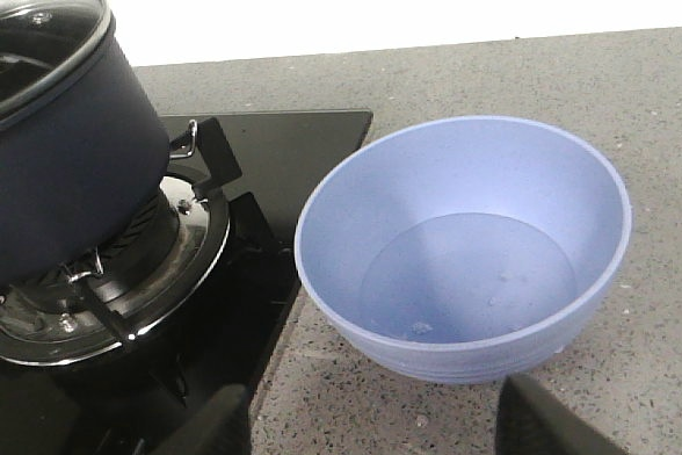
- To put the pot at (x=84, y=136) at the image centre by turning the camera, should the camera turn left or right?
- Left
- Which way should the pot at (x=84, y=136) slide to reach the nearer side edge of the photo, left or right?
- Left
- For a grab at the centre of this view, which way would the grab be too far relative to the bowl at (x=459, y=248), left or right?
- Left
